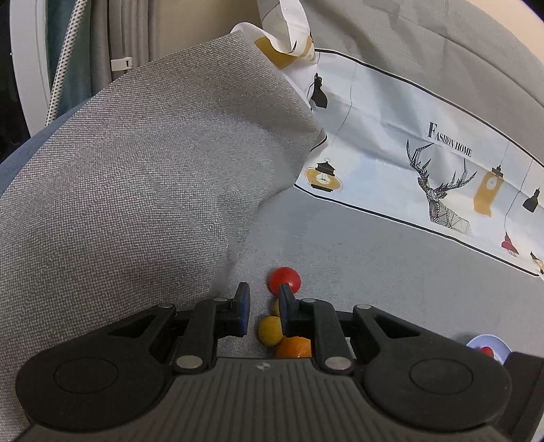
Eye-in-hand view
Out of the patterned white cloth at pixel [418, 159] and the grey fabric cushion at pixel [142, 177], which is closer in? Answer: The grey fabric cushion.
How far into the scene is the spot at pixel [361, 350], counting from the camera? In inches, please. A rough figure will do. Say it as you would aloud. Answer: Three inches.
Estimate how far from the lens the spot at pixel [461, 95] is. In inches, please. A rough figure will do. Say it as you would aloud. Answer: Twelve inches.
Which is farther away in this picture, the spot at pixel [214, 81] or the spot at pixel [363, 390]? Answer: The spot at pixel [214, 81].
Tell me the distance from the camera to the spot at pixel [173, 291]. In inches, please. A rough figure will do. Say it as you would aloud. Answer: Five inches.
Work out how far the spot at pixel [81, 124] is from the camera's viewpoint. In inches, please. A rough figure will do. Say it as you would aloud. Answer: Four inches.
